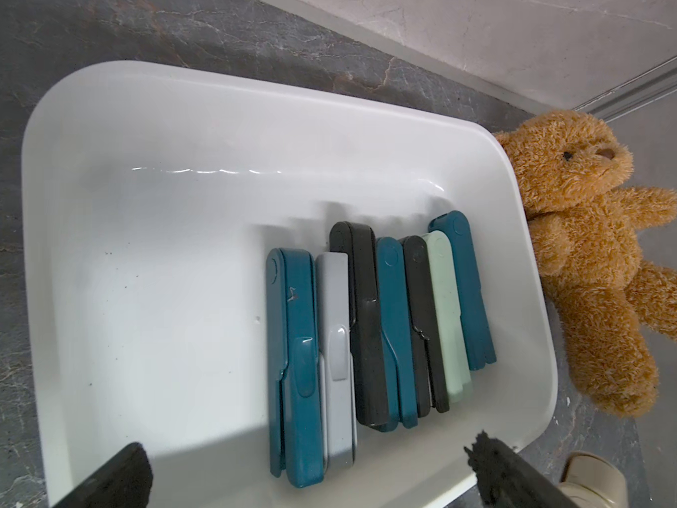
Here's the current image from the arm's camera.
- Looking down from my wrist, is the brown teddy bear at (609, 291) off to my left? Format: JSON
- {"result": false}
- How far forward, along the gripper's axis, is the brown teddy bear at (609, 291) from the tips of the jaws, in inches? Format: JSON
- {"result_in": 9.8}
